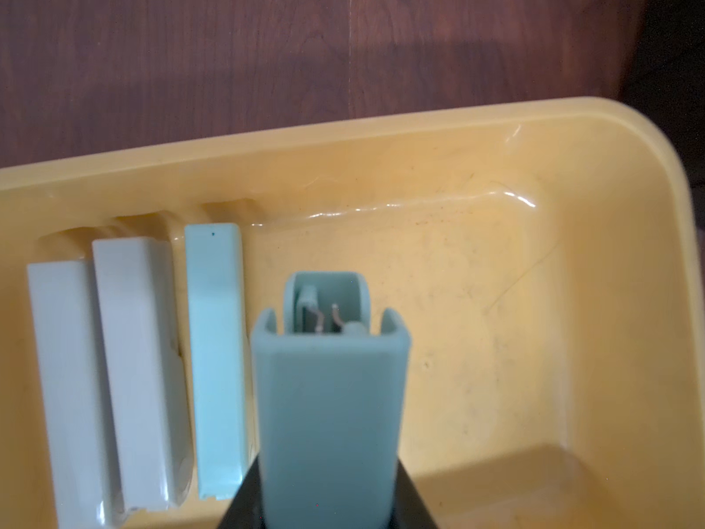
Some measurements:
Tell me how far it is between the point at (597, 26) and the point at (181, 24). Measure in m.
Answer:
0.29
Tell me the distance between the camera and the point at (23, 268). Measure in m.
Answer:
0.15
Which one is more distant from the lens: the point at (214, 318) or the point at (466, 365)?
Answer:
point at (466, 365)
